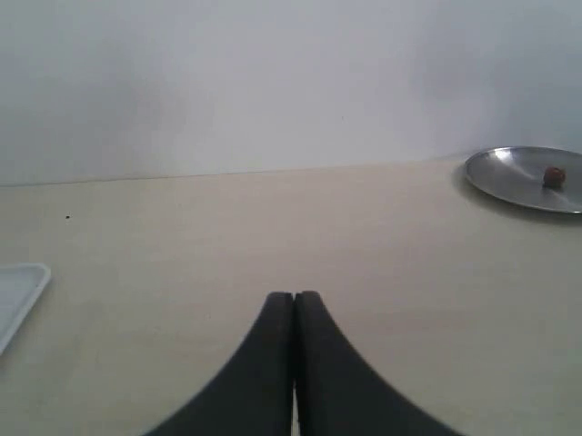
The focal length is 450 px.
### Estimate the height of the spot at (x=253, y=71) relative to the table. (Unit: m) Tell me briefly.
It's 0.150 meters up.

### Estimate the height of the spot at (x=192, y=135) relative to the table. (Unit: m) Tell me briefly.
It's 0.061 meters up.

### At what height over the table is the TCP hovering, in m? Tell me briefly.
I'd estimate 0.196 meters.

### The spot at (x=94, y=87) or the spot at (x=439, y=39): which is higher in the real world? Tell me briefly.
The spot at (x=439, y=39) is higher.

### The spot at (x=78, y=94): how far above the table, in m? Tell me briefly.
Its height is 0.128 meters.

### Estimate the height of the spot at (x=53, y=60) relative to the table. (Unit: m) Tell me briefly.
It's 0.175 meters up.

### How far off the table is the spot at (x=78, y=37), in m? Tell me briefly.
Its height is 0.202 meters.

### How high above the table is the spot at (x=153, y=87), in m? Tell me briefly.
Its height is 0.133 meters.

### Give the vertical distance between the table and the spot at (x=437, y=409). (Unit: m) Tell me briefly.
It's 0.000 meters up.

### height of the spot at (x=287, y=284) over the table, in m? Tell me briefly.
Its height is 0.000 meters.

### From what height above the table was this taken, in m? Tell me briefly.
It's 0.283 meters up.

